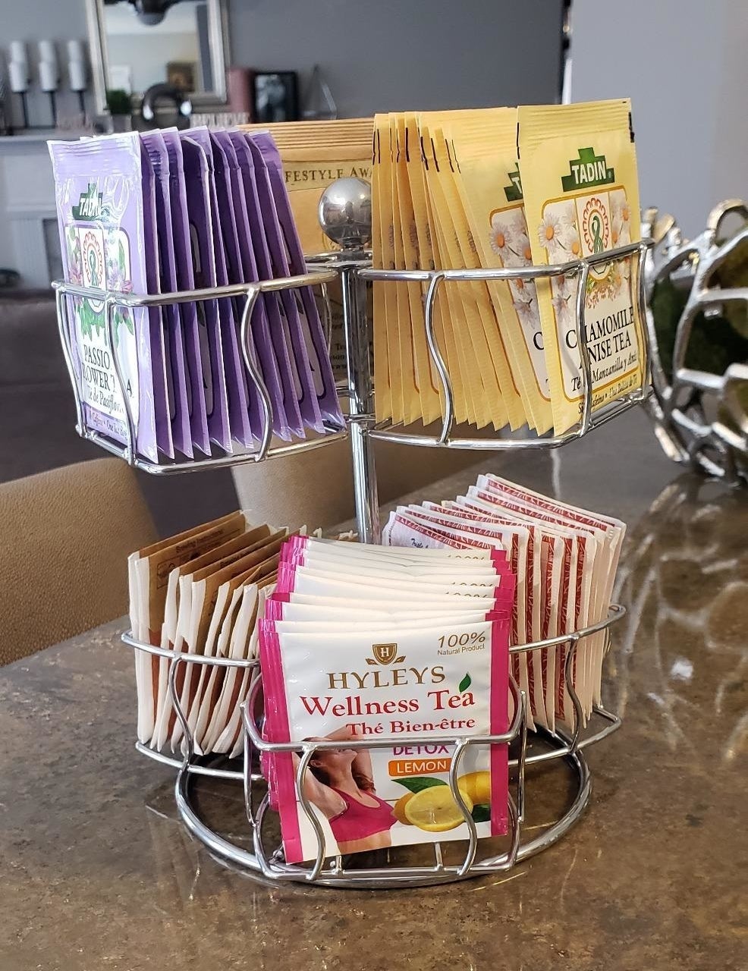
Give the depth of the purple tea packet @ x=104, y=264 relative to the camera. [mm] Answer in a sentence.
The picture puts the purple tea packet @ x=104, y=264 at a depth of 380 mm.

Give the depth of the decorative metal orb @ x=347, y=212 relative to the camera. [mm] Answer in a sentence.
The picture puts the decorative metal orb @ x=347, y=212 at a depth of 387 mm.

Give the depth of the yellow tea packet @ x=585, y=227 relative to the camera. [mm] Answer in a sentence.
The picture puts the yellow tea packet @ x=585, y=227 at a depth of 378 mm.

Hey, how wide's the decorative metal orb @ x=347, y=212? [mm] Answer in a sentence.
The decorative metal orb @ x=347, y=212 is approximately 18 mm in width.

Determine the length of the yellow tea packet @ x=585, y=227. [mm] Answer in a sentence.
The maximum extent of the yellow tea packet @ x=585, y=227 is roughly 76 mm.

